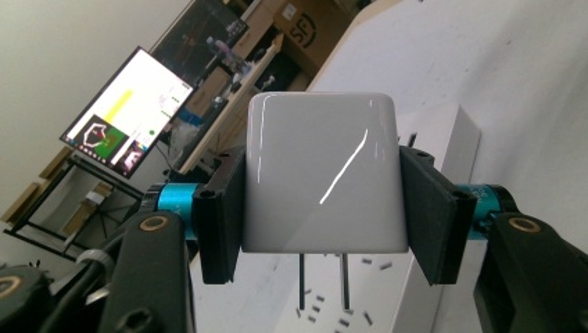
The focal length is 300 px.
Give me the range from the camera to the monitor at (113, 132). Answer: ~1.52 m.
